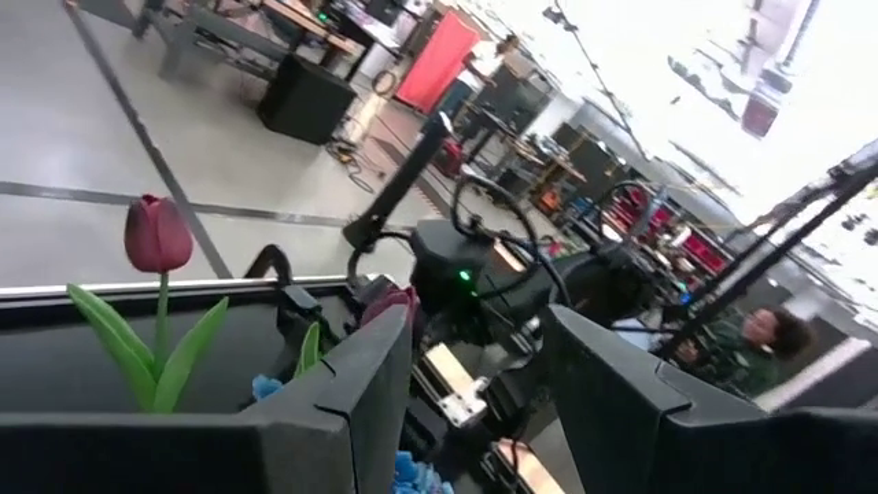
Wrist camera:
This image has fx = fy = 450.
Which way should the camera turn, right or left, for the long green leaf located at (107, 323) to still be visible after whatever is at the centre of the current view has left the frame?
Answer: Left
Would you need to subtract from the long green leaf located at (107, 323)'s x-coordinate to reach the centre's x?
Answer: No
